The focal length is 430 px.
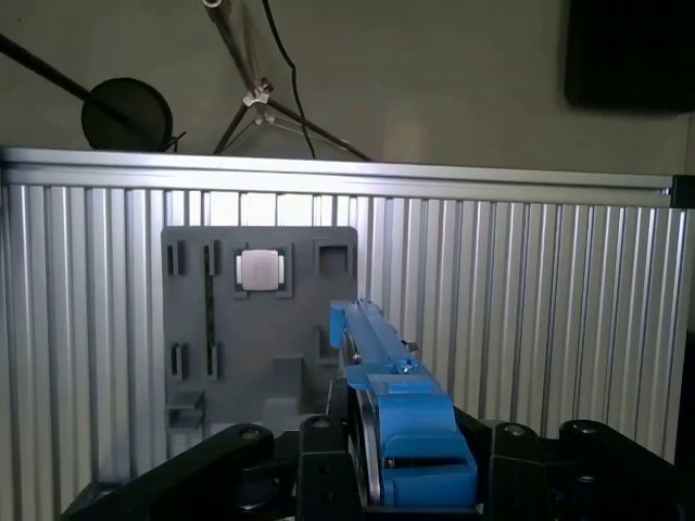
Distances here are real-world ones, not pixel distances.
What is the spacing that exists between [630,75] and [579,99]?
0.182 meters

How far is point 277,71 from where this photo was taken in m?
1.259

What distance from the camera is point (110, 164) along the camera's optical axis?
17.48 inches

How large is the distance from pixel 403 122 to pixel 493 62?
34.6 cm

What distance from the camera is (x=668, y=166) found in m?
1.387

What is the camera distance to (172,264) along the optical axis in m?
0.439

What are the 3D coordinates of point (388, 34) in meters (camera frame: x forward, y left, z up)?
(1.289, -0.124, 0.701)

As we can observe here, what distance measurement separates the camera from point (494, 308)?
497 millimetres

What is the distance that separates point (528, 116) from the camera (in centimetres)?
133.9

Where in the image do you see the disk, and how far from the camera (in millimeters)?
(397, 413), 116 millimeters

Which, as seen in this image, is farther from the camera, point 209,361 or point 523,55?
point 523,55

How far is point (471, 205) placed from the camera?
1.605 ft

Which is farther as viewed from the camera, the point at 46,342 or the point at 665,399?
the point at 665,399

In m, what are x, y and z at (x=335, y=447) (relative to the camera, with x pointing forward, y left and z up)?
(0.101, 0.003, -0.043)

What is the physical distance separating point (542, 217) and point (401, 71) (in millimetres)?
960

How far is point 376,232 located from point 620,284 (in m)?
0.304

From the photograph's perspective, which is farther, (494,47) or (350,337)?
(494,47)

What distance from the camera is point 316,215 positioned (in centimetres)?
47.2

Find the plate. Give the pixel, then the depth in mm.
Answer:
(262, 325), 464 mm
